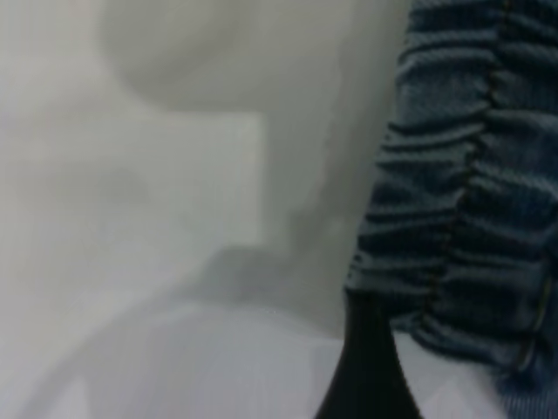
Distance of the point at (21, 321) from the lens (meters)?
The range from the camera to the point at (21, 321) is 0.154 m.
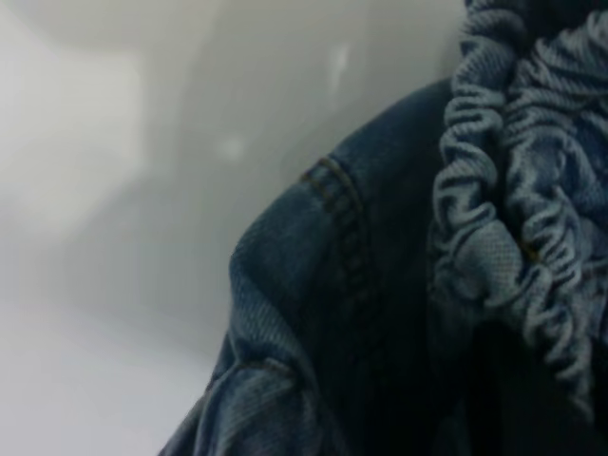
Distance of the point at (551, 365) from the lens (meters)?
The range from the camera to the point at (551, 365) is 0.107 m.
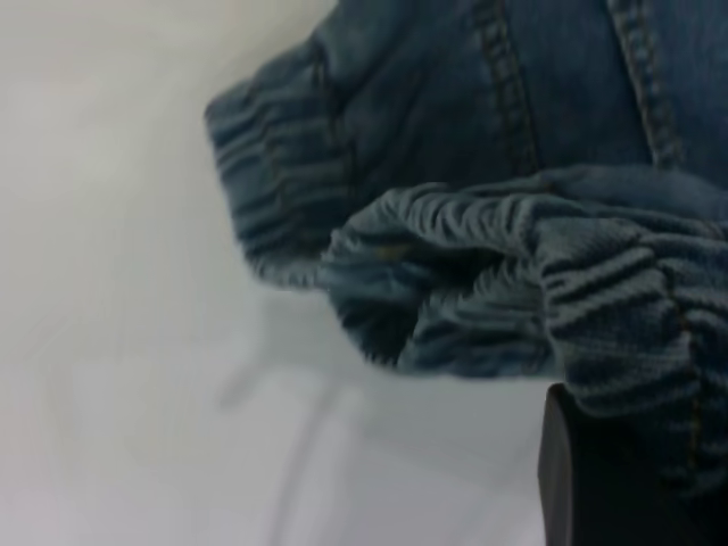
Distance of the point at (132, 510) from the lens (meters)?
The range from the camera to the point at (132, 510) is 0.290 m.
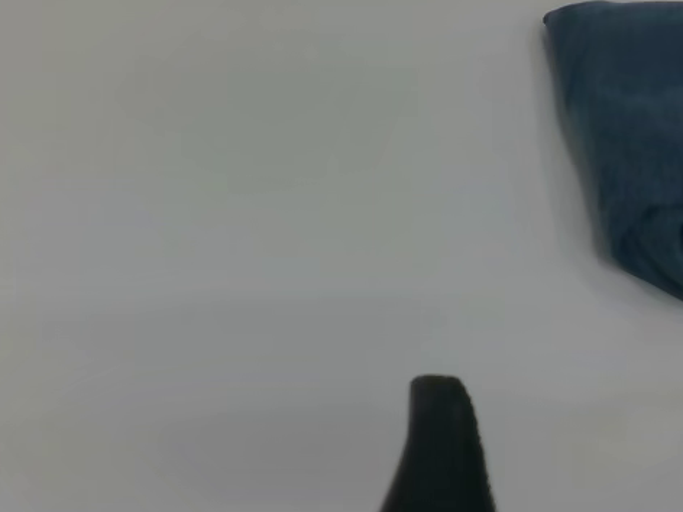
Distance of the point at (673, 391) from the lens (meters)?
The range from the camera to the point at (673, 391) is 0.507 m.
